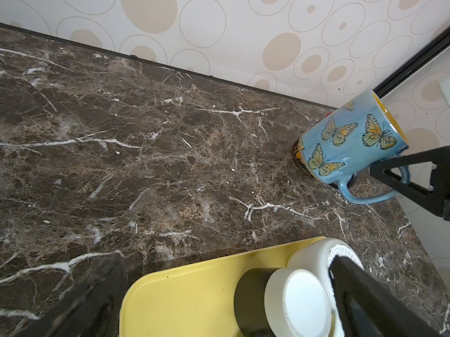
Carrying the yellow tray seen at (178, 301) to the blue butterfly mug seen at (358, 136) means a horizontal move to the right in the frame.
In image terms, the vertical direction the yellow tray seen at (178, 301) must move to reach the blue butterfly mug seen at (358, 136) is up.
